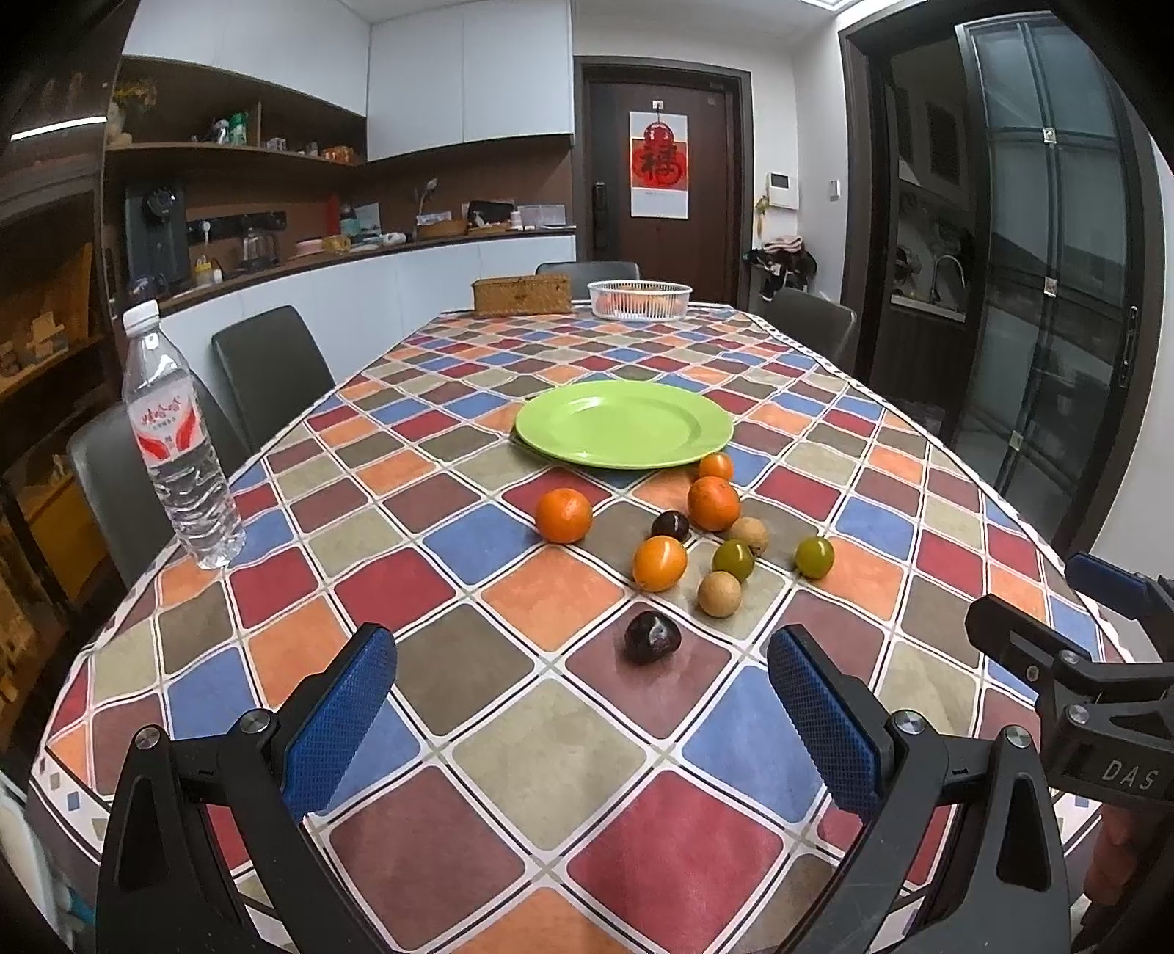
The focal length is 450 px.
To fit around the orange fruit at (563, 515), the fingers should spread 4 centimeters.
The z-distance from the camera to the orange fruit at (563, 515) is 30 centimeters.
